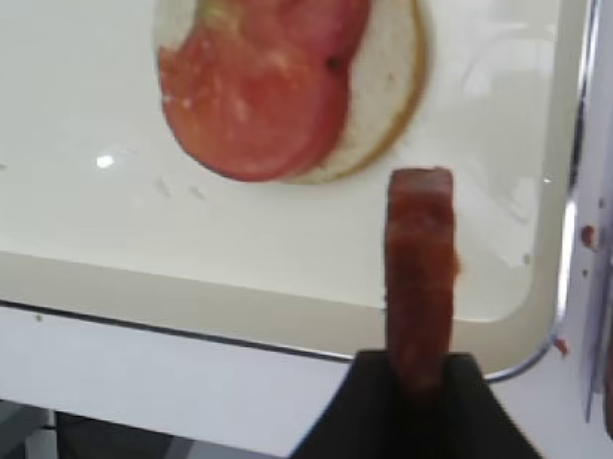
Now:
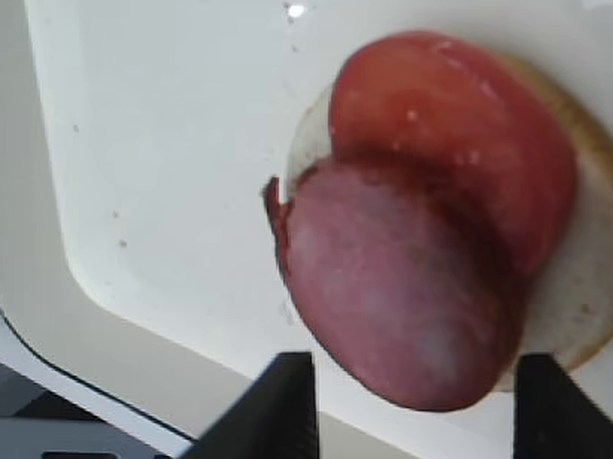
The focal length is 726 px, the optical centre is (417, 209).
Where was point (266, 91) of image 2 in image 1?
out of view
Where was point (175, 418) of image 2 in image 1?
[61, 305]
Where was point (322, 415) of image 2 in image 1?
[200, 282]
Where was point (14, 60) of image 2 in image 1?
out of view
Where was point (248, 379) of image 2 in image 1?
[127, 272]
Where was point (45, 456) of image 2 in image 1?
out of view
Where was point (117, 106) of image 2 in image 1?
out of view
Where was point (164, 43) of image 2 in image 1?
out of view
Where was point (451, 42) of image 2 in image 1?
out of view
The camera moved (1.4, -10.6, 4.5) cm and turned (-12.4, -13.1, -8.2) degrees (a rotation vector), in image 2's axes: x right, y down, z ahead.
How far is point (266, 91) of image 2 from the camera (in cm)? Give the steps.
Match in image 1: out of view, so can't triangulate
Depth ≈ 18.9 cm
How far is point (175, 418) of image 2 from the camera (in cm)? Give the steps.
Match in image 1: (61, 305)
Lens distortion: small
Without the rotation = (61, 305) rotated by (12.4, 13.1, 8.2) degrees = (250, 109)
Disparity in y = 109 - 418 = -309 px
Pixels from centre = 109 - 209 = -100 px
Depth = (focal length * move down - pixels from centre * move ahead) / disparity = (726 * (-10.6) - (-100) * 4.5) / (-309) = (-7695.6 - (-450)) / (-309) = -7245.6 / (-309) = 23.4 cm
